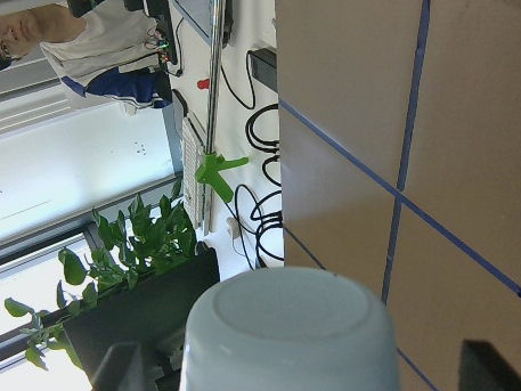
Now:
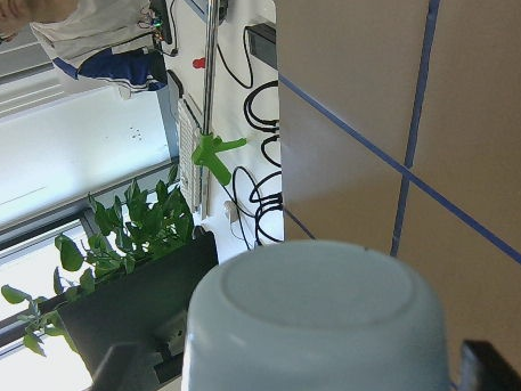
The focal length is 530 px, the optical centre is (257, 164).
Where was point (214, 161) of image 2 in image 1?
[217, 179]
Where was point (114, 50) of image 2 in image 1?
[121, 69]
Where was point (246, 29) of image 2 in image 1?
[249, 53]
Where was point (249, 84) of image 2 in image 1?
[251, 106]
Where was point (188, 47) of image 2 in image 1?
[193, 68]
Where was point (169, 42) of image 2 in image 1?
[174, 63]
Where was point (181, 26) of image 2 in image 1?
[186, 48]
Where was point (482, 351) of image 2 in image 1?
on the gripper
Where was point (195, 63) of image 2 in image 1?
[199, 84]
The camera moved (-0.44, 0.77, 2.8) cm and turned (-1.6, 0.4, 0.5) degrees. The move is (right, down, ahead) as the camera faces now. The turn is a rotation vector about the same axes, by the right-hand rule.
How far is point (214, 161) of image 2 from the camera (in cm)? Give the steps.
Same point in image 1: (217, 179)
Lens distortion: small
Corrected for the turn = (217, 179) rotated by (1.6, -0.4, -0.5) degrees = (213, 165)
Disparity in y = 165 − 161 = 4 px, too small to triangulate
Estimated depth ≈ 106.8 cm
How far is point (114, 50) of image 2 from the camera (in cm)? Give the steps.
Same point in image 1: (121, 69)
Lens distortion: small
Corrected for the turn = (121, 69) rotated by (1.6, -0.4, -0.5) degrees = (115, 55)
Disparity in y = 55 − 50 = 5 px, too small to triangulate
Estimated depth ≈ 159.6 cm
